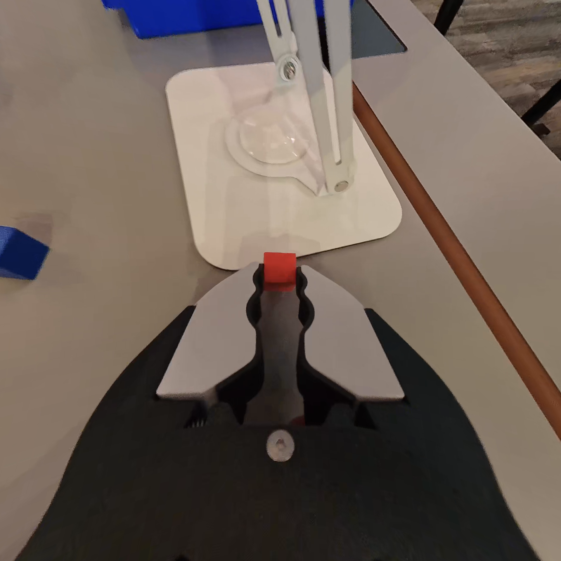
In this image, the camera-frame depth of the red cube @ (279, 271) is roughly 14 centimetres.
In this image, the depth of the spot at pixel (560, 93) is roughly 114 centimetres.
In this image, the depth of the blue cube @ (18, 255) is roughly 15 centimetres.
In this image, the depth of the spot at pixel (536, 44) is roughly 182 centimetres.
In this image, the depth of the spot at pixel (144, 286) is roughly 16 centimetres.
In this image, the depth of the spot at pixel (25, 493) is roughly 12 centimetres.
